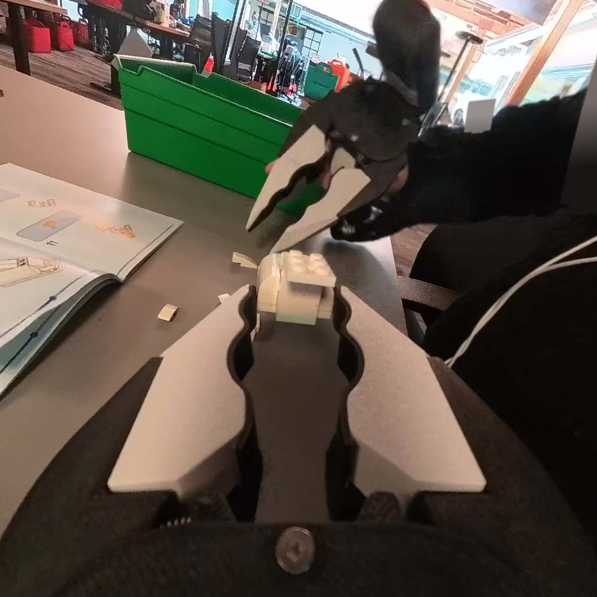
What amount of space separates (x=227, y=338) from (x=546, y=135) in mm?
414

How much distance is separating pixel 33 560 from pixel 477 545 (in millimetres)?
71

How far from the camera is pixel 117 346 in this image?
0.20 metres

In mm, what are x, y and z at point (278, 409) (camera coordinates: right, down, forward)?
(-13, 69, 199)

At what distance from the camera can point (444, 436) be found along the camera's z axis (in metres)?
0.07

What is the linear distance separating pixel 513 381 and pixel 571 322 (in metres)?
0.04

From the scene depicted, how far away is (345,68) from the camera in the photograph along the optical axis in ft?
14.13

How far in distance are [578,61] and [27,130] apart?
23.953ft

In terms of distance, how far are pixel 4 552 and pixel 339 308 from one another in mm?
104

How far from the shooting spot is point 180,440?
69mm

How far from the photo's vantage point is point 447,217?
422 mm

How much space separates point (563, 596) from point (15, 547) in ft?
0.28

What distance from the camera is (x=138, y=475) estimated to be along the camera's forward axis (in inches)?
2.43

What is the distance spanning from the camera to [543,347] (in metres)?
0.16

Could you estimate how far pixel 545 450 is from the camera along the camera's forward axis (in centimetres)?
13.5

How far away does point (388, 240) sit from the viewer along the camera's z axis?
52.1 cm

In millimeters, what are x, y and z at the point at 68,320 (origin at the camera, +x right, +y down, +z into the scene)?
(-142, 15, 205)

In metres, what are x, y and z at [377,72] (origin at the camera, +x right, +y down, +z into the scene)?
(1.061, -2.995, 4.734)
